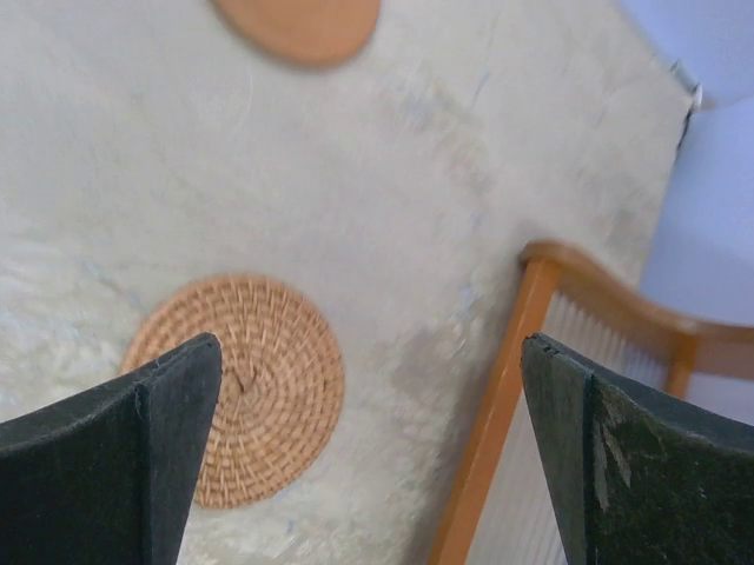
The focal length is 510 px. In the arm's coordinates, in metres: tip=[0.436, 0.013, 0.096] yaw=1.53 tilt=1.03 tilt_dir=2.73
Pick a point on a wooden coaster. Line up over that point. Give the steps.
Wooden coaster: at (312, 32)
Going straight down, the gripper lands at: (264, 328)
Gap right in the image ≈ 0.019 m
Gap up in the image ≈ 0.138 m
Image right, in the arm's axes = (cos(yaw), sin(yaw)) = (cos(1.53), sin(1.53)) = (0.041, 0.999)
Image up, in the arm's axes = (-sin(yaw), cos(yaw)) = (-0.999, 0.041)
Move = gap right × image right + gap up × image up = 0.019 × (0.041, 0.999) + 0.138 × (-0.999, 0.041) = (-0.137, 0.025) m
New position = tip + move = (0.436, 0.013) + (-0.137, 0.025) = (0.299, 0.038) m
Length of the move = √((-0.137)² + 0.025²) = 0.139 m
Lined up before the move (within 0.02 m)? 0.139 ≥ 0.02, so no
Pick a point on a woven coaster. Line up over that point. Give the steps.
Woven coaster: at (280, 381)
Going straight down, the gripper lands at: (264, 328)
Gap right in the image ≈ 0.008 m
Gap up in the image ≈ -0.024 m
Image right, in the arm's axes = (cos(yaw), sin(yaw)) = (cos(1.53), sin(1.53)) = (0.041, 0.999)
Image up, in the arm's axes = (-sin(yaw), cos(yaw)) = (-0.999, 0.041)
Move = gap right × image right + gap up × image up = 0.008 × (0.041, 0.999) + (-0.024) × (-0.999, 0.041) = (0.024, 0.007) m
New position = tip + move = (0.436, 0.013) + (0.024, 0.007) = (0.460, 0.020) m
Length of the move = √(0.024² + 0.007²) = 0.025 m
Lined up before the move (within 0.02 m)? 0.025 ≥ 0.02, so no
